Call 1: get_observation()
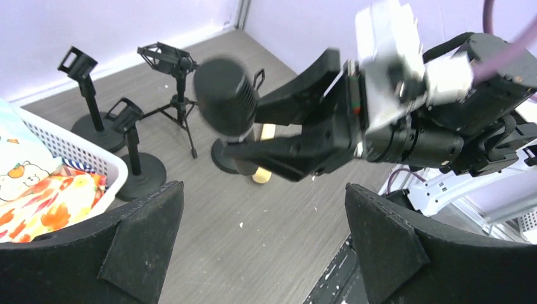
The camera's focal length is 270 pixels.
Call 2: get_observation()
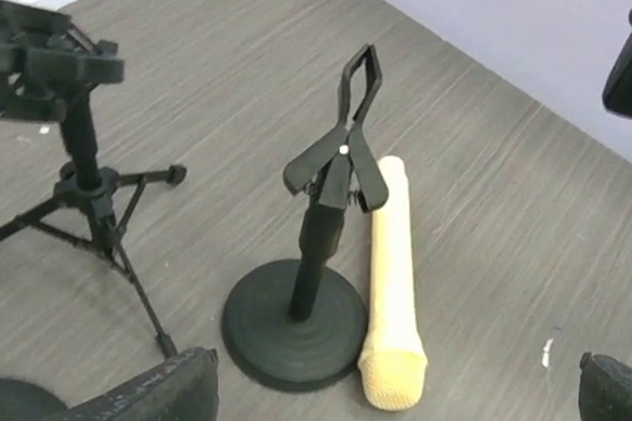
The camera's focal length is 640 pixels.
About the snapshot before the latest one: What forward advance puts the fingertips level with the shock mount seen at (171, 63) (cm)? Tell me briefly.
28.3cm ahead.
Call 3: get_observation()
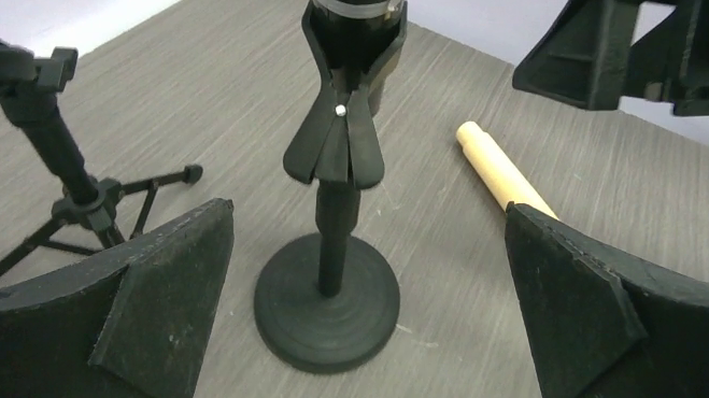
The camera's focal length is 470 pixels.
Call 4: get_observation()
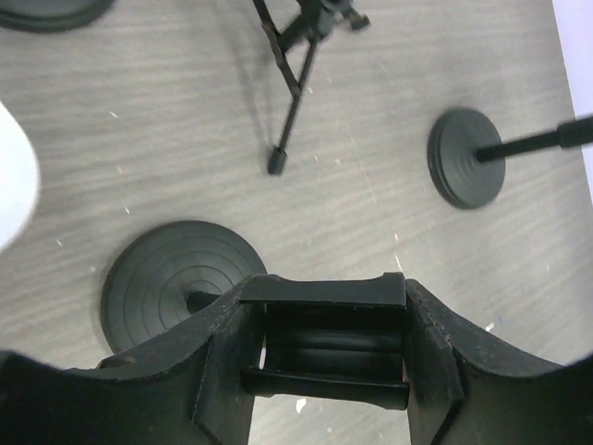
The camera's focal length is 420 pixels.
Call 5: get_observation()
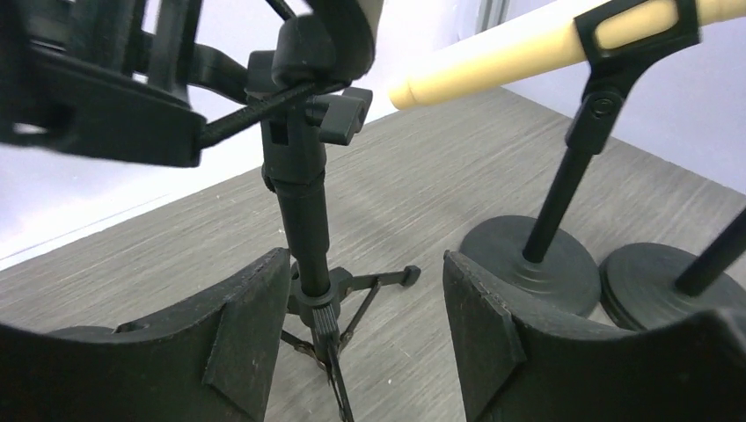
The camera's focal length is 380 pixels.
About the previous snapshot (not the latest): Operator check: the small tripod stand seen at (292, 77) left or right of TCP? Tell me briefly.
Confirmed: left.
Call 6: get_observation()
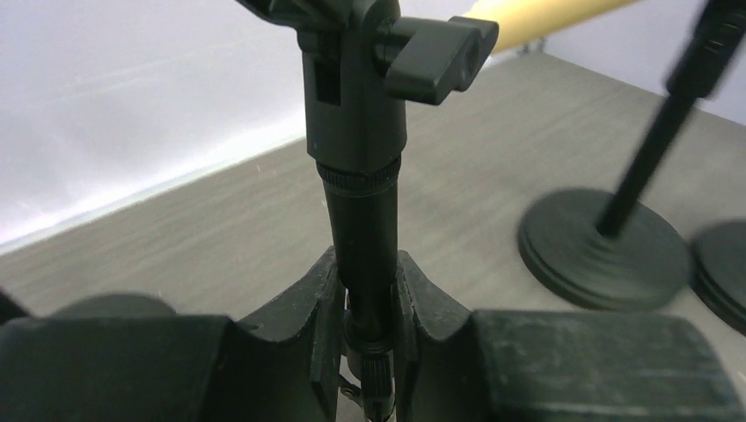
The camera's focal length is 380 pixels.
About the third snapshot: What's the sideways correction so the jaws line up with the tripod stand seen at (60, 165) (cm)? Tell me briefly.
For the tripod stand seen at (60, 165): 17.2cm to the left.
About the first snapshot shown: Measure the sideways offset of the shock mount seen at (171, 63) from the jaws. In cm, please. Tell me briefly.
Estimate: 14.3cm to the left.
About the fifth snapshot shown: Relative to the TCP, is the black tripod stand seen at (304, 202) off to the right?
No
